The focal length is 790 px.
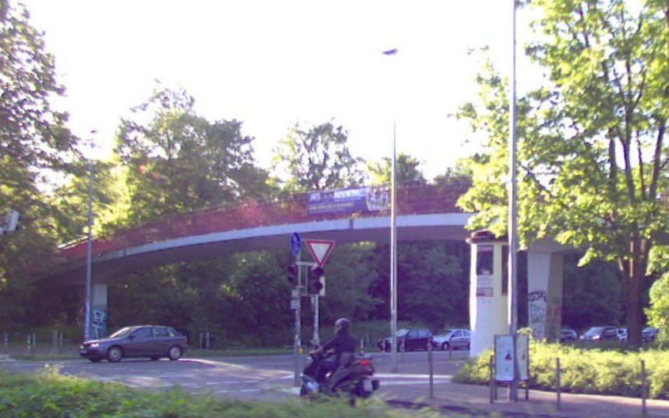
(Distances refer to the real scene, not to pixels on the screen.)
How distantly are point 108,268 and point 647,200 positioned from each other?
37.2 metres

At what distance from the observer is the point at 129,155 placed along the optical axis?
70.3 meters

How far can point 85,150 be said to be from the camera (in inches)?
1819

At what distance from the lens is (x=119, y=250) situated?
47142mm

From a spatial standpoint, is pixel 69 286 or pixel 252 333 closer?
pixel 252 333

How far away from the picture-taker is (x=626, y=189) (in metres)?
17.9

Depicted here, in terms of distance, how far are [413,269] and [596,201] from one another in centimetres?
4522

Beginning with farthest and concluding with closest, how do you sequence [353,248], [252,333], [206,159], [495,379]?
[206,159] → [252,333] → [353,248] → [495,379]

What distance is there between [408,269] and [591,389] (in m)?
49.3

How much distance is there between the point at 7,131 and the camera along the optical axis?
135 feet

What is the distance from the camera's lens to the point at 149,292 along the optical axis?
185 feet

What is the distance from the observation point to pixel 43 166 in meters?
50.5

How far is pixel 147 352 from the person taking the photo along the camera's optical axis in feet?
104

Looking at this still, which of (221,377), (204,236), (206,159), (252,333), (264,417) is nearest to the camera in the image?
(264,417)

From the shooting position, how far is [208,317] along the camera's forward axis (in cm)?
4768

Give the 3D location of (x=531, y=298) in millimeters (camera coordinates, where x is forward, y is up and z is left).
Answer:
(26734, -3001, -6846)

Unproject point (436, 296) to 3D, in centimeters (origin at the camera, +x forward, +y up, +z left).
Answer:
(6019, -654, -791)

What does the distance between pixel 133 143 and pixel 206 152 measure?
24.1 feet

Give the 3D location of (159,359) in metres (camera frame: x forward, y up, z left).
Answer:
(31.67, -5.84, 6.84)

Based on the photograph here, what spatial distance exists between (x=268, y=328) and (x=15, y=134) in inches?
673

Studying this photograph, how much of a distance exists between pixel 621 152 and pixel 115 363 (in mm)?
20619

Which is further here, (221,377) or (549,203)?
(221,377)
